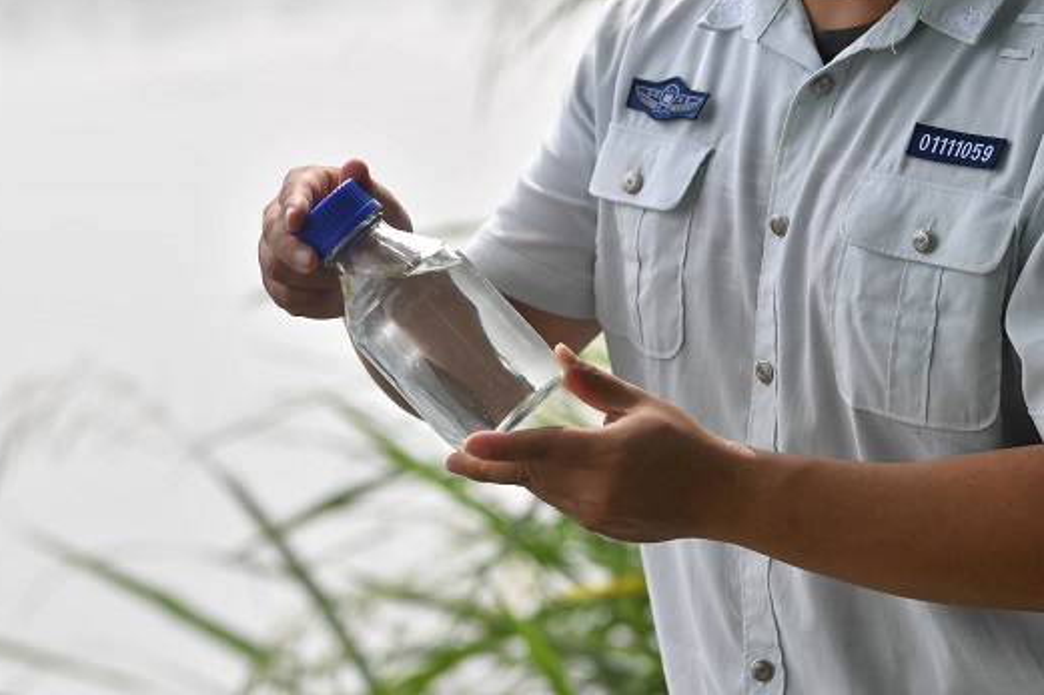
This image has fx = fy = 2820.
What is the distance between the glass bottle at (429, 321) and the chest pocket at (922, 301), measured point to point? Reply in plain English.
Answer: The glass bottle at (429, 321) and the chest pocket at (922, 301) are 0.35 m apart.
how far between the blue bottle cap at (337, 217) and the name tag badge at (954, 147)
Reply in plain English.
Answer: Measured in 3D, the distance from the blue bottle cap at (337, 217) to the name tag badge at (954, 147) is 0.41 m.
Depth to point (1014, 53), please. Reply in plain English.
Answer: The camera sees point (1014, 53) at a depth of 1.84 m.
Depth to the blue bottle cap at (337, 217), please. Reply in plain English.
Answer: The estimated depth of the blue bottle cap at (337, 217) from the camera is 1.88 m.
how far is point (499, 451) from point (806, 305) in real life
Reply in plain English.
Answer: As the crow flies, point (806, 305) to point (499, 451) is 0.29 m.
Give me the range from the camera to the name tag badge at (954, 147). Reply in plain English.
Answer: The photo places the name tag badge at (954, 147) at a depth of 1.85 m.
